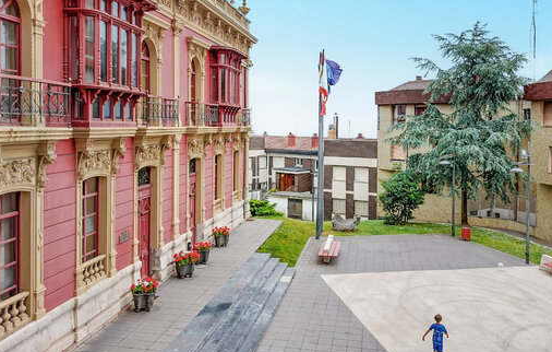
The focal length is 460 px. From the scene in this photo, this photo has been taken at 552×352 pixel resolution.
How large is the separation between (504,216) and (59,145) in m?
33.4

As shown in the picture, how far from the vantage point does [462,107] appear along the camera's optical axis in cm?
3025

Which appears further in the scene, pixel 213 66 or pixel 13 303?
pixel 213 66

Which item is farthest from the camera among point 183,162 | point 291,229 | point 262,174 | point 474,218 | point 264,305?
point 262,174

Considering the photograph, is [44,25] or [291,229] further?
[291,229]

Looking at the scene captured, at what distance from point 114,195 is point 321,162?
13742 mm

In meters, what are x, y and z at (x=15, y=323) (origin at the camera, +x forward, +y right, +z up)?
(9.71, -5.34, -3.01)

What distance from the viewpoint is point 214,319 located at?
1314 centimetres

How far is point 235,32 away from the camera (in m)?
24.4

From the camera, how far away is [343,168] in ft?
134

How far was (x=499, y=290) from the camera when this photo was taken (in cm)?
1733

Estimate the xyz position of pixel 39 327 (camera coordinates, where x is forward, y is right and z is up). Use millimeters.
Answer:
(10273, -5130, -3279)

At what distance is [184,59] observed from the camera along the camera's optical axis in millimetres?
18423

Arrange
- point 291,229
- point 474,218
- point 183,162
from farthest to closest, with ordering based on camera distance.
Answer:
point 474,218 > point 291,229 > point 183,162

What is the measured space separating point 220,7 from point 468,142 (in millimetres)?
15880

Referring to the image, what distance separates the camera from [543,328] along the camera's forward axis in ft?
45.6

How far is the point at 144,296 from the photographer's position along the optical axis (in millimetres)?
13788

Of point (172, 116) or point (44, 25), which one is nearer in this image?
point (44, 25)

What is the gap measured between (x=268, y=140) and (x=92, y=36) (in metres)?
40.4

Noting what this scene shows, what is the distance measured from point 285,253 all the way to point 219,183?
521 cm

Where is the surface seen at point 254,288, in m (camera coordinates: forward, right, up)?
(16.15, -0.73, -3.87)

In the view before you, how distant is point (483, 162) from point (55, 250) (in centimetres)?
2252

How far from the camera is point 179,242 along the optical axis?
18177 millimetres
